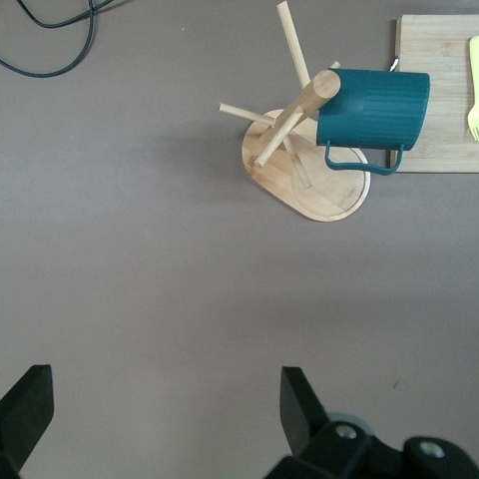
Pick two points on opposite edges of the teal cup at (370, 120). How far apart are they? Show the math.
True span ≈ 9.8 cm
Edge pixels: (318, 114), (421, 126)
Span in the image = √((421 - 318)² + (126 - 114)²) = 104 px
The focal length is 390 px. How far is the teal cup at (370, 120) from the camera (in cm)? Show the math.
Distance = focal length · true span / span in the image = 390 · 9.8 / 104 = 36.8 cm
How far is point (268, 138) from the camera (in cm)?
55.6
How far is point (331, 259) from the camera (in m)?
0.641
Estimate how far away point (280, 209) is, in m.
0.635
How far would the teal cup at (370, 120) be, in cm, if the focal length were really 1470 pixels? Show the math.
Distance = focal length · true span / span in the image = 1470 · 9.8 / 104 = 138.5 cm
